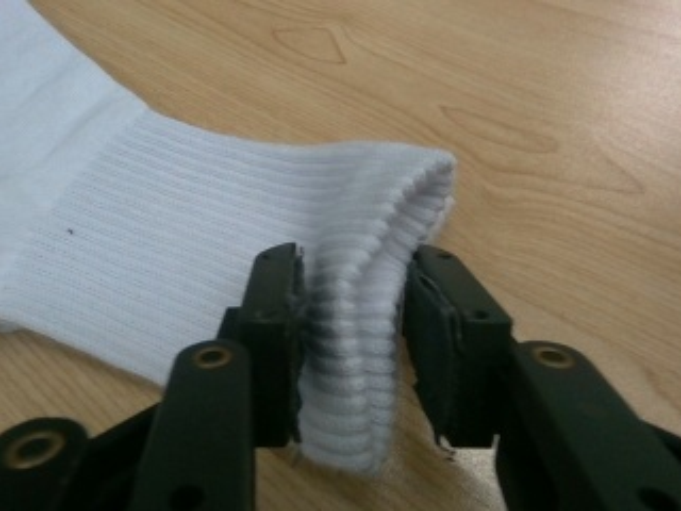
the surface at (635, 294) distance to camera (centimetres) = 12.2
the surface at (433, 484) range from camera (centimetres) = 10.3
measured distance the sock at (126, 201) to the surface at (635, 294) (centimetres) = 13.1
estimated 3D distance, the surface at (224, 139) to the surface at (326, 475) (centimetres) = 8.7
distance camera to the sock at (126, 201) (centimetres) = 11.2
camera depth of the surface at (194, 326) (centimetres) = 9.5
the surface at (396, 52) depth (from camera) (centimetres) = 16.1
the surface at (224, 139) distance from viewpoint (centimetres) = 12.2
